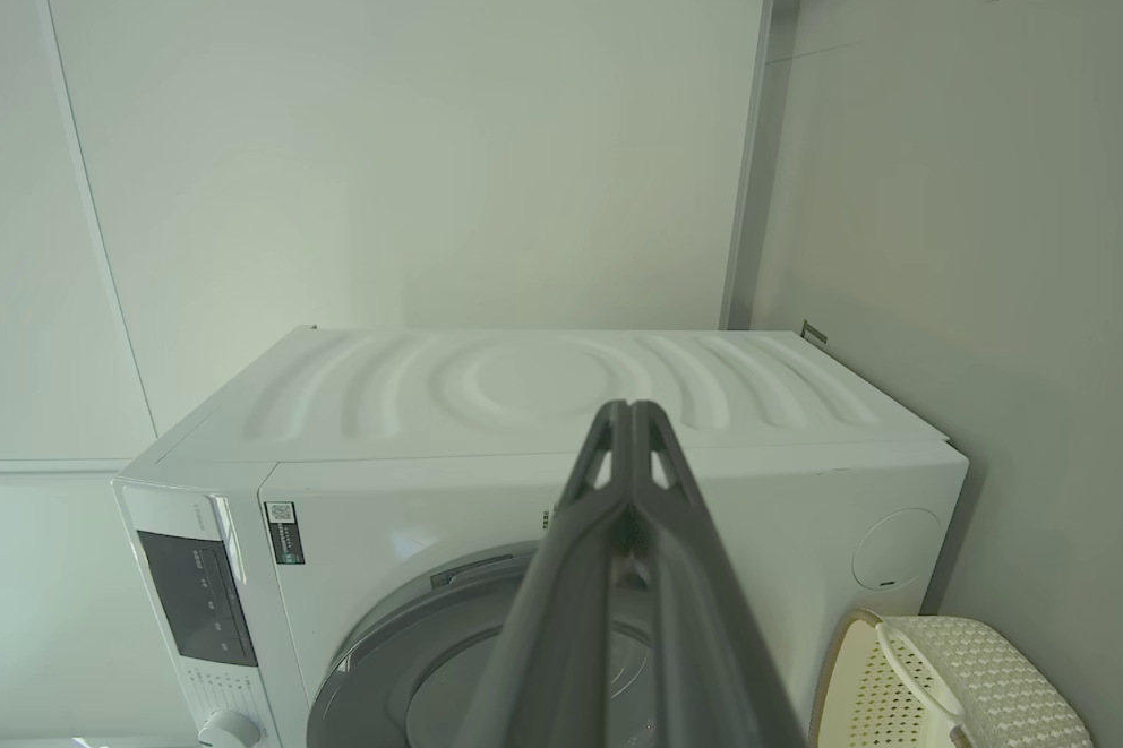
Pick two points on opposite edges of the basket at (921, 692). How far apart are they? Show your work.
Real size ≈ 20.8 cm
Opposite edges: (817, 692), (1056, 692)
Apparent size = 1056 - 817 = 239 px
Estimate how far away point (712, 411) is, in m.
0.599
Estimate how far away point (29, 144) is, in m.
0.807
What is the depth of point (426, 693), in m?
0.539
